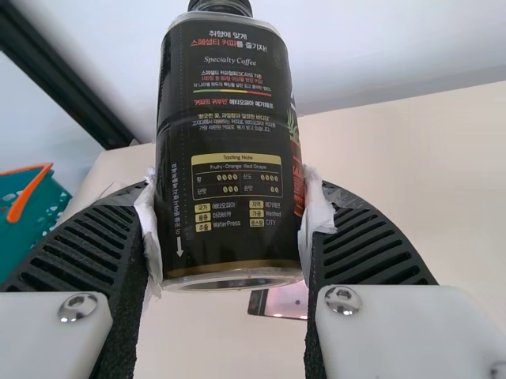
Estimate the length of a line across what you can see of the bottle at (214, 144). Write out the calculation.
Real span: about 5.0 cm
Edge pixels: (156, 144), (299, 144)
Apparent span = 299 - 156 = 143 px
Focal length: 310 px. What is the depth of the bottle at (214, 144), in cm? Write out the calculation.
Distance = focal length * real span / apparent span = 310 * 5.0 / 143 = 10.8 cm
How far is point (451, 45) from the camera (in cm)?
32.4
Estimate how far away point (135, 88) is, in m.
0.475
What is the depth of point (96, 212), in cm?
9.4
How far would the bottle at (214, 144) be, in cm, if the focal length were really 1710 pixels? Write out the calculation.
Distance = focal length * real span / apparent span = 1710 * 5.0 / 143 = 59.8 cm
